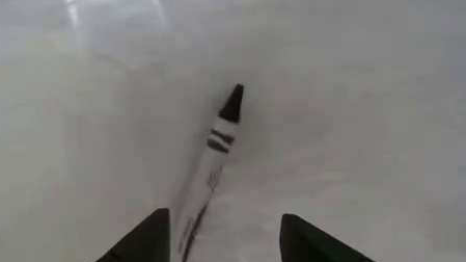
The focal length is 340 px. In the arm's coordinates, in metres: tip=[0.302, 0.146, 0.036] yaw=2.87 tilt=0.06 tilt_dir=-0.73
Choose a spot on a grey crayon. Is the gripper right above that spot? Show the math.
Grey crayon: at (208, 180)
Going straight down, the gripper lands at: (225, 201)
Error right in the image ≈ -0.007 m
Error up in the image ≈ 0.009 m
Image right, in the arm's axes = (cos(yaw), sin(yaw)) = (cos(2.87), sin(2.87)) = (-0.963, 0.268)
Image up, in the arm's axes = (-sin(yaw), cos(yaw)) = (-0.268, -0.963)
Move = error right × image right + error up × image up = -0.007 × (-0.963, 0.268) + 0.009 × (-0.268, -0.963) = (0.004, -0.011) m
New position = tip + move = (0.302, 0.146) + (0.004, -0.011) = (0.306, 0.135) m
Length of the move = √(0.004² + (-0.011)²) = 0.012 m
Lined up (within 0.02 m)? 0.012 < 0.02, so yes
